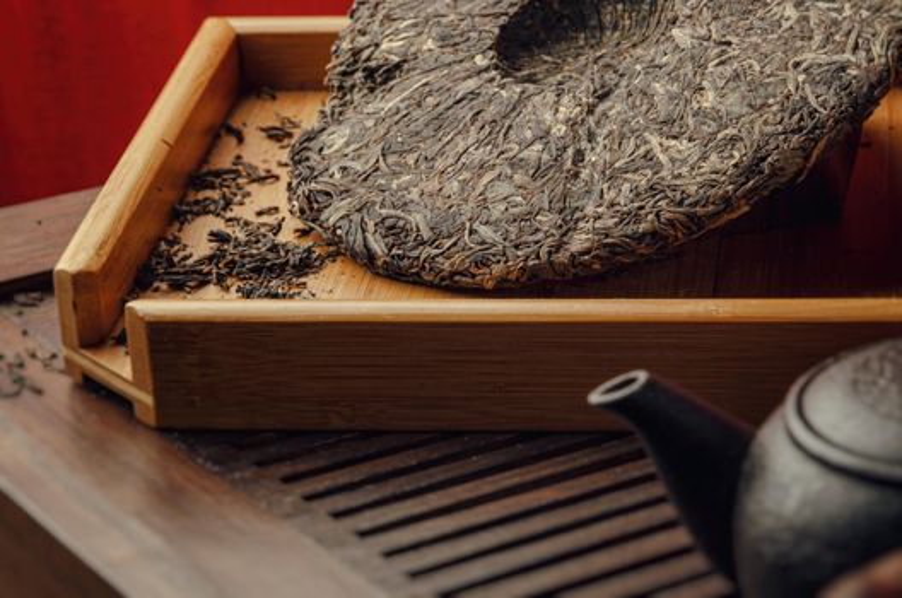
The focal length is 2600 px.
What's the straight distance from the tray side wall at 147,187 over to the teapot spout at 685,453?
Answer:
Approximately 258 millimetres.
Planning a pinch grasp on the teapot spout: how wide is it?
Answer:
It measures about 23 millimetres.
camera to the teapot spout distance pls
Answer:
It's roughly 655 millimetres from the lens.
Give me the depth of the tray side wall at 147,187.
Answer:
About 845 millimetres.
